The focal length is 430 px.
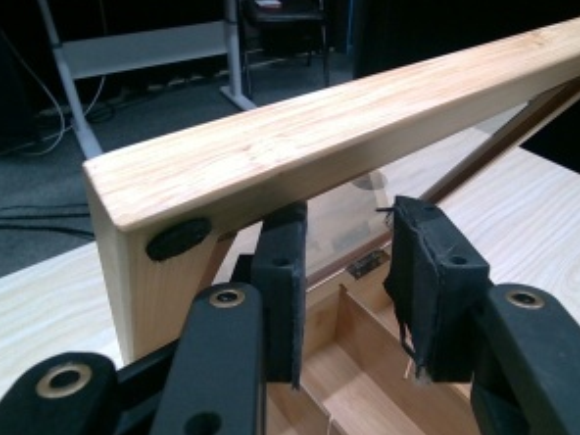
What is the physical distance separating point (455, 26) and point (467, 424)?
1263 mm

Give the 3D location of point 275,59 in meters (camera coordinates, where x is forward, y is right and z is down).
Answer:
(2.864, -0.096, -1.066)

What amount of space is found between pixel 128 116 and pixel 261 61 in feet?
3.45

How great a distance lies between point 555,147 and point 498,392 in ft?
3.72

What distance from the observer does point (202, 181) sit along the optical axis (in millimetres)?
74

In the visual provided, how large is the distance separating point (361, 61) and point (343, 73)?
3.156 feet

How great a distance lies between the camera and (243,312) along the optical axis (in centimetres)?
6.7

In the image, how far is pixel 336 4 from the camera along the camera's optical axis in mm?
2701

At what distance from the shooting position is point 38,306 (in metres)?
0.39

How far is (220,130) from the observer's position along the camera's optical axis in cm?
8.1

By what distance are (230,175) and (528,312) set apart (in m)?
0.05

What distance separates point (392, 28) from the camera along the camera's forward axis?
1486 millimetres

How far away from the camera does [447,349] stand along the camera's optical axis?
0.08 metres

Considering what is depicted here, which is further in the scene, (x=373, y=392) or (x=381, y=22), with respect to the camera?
(x=381, y=22)

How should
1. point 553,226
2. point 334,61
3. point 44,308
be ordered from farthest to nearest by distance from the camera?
point 334,61
point 553,226
point 44,308

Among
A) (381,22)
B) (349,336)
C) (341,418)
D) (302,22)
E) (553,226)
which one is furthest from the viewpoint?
(302,22)

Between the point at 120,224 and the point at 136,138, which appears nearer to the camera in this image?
the point at 120,224

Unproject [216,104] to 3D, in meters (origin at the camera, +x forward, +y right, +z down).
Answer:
(2.256, -0.384, -0.594)

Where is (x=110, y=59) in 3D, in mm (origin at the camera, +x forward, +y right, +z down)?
(1882, -779, -688)

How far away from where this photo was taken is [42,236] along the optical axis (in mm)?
1440

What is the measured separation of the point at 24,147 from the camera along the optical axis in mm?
1890

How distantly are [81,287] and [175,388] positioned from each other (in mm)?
406
